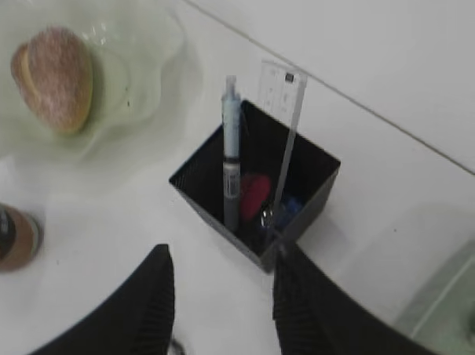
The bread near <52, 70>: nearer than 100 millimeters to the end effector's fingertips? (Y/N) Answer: N
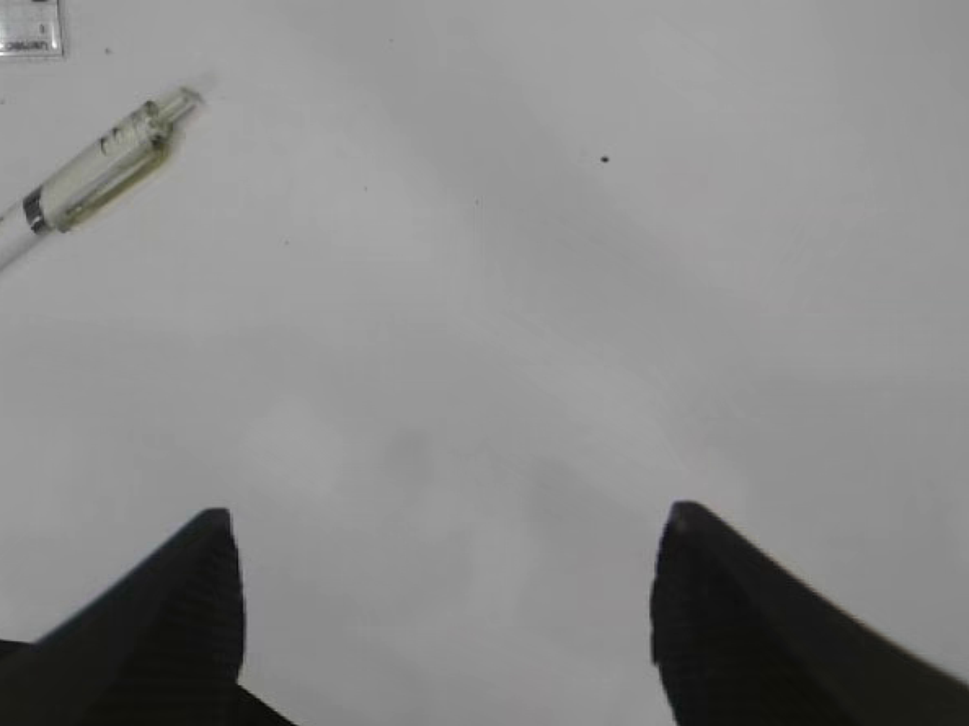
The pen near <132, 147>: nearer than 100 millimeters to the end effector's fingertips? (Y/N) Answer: N
